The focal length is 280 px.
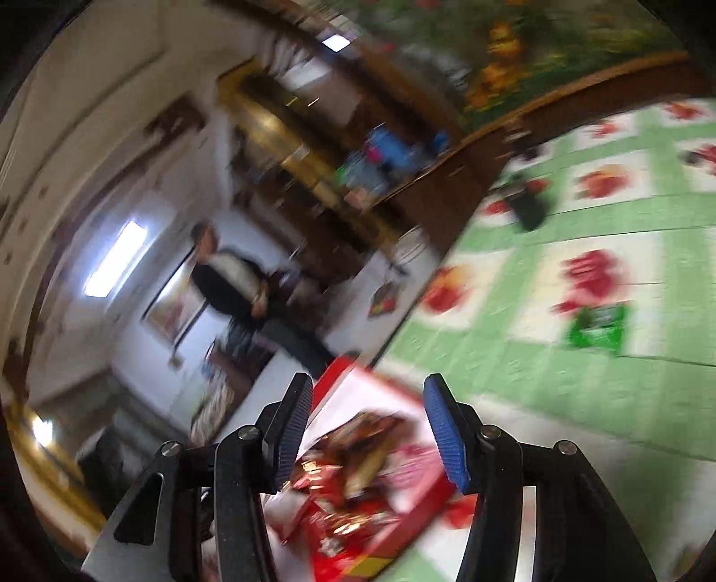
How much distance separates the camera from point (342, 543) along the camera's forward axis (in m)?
0.157

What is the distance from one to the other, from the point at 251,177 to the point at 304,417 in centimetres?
411.3

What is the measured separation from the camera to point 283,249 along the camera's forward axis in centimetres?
526.9

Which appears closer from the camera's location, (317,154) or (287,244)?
(317,154)

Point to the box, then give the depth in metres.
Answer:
[421,506], 0.152 metres

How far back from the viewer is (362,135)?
187.9cm

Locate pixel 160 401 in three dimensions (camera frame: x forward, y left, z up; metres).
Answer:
(3.797, 3.731, -1.700)

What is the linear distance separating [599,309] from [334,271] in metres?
4.064

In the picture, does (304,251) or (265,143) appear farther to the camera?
(304,251)

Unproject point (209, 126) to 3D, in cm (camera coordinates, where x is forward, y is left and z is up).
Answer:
(243.7, 191.7, 223.8)

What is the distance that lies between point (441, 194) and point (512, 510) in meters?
1.550

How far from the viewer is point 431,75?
1000 millimetres

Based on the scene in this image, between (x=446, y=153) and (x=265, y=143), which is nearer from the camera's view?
(x=446, y=153)

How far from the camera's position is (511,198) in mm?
298

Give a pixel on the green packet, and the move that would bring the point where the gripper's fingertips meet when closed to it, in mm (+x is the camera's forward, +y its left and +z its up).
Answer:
[598,329], offset (31, -183, 20)

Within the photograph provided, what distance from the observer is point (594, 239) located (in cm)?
20.9

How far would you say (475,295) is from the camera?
32.2 cm

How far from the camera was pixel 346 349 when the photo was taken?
2.477m

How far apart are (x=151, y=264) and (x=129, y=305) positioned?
869 mm
